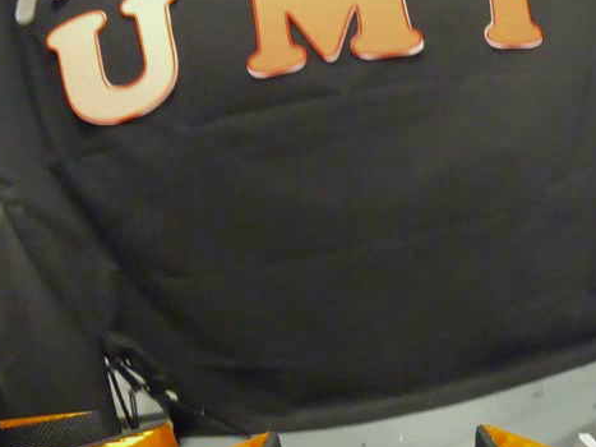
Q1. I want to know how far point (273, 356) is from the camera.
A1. Roughly 40.8 inches.

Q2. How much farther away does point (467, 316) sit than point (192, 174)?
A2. by 6.6 inches

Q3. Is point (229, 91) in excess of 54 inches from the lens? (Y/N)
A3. N

